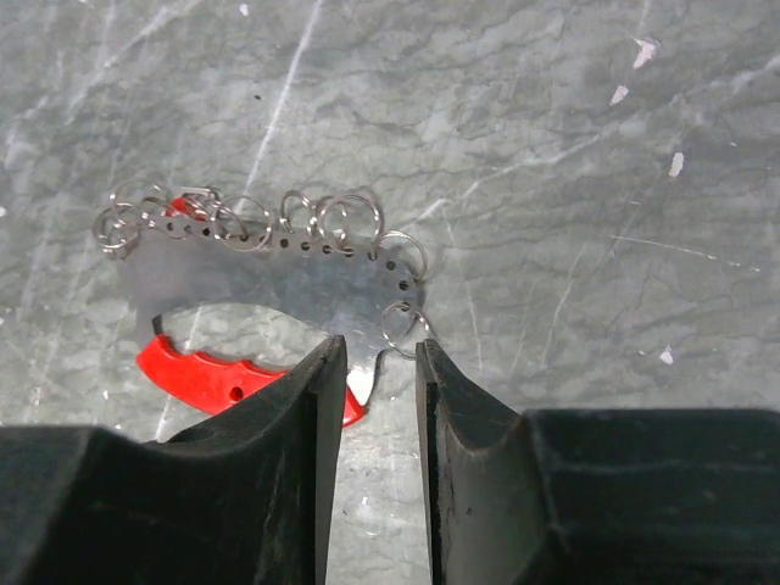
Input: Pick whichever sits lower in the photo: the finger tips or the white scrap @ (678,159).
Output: The finger tips.
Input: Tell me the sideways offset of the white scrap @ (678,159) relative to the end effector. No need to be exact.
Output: Right by 10 centimetres.
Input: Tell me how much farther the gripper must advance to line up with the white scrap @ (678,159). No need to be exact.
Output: 6 centimetres.
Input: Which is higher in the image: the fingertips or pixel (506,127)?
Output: Pixel (506,127).
